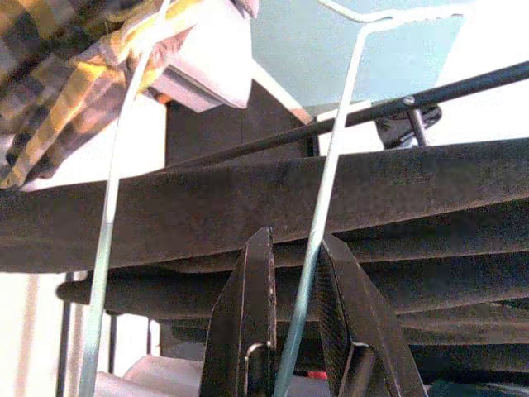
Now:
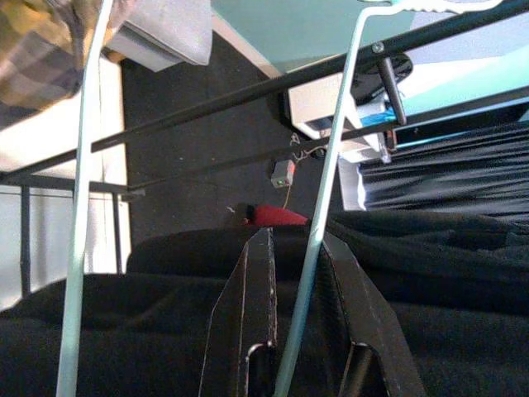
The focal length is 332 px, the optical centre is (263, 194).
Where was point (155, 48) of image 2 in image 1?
[201, 92]
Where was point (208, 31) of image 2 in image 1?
[248, 78]
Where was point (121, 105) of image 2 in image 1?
[164, 142]
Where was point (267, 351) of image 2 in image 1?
on the gripper
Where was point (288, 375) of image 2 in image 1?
on the gripper
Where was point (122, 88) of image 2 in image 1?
[167, 127]
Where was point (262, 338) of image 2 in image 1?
on the gripper
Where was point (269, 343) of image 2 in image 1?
on the gripper
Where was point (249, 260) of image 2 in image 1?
on the gripper
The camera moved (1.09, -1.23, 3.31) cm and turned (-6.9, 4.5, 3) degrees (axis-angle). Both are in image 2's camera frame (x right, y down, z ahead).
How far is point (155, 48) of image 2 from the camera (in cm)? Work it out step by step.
Same point in image 1: (201, 92)
Lens distortion: small
With the camera's turn undone = (201, 92) rotated by (6.9, -4.5, -3) degrees = (163, 48)
Shift in x = 163 − 155 = 8 px, too small to triangulate
Depth by eye ≈ 86.4 cm
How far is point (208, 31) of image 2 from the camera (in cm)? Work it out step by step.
Same point in image 1: (248, 78)
Lens distortion: small
With the camera's turn undone = (248, 78) rotated by (6.9, -4.5, -3) degrees = (213, 32)
Shift in x = 213 − 208 = 5 px, too small to triangulate
Depth by eye ≈ 93.4 cm
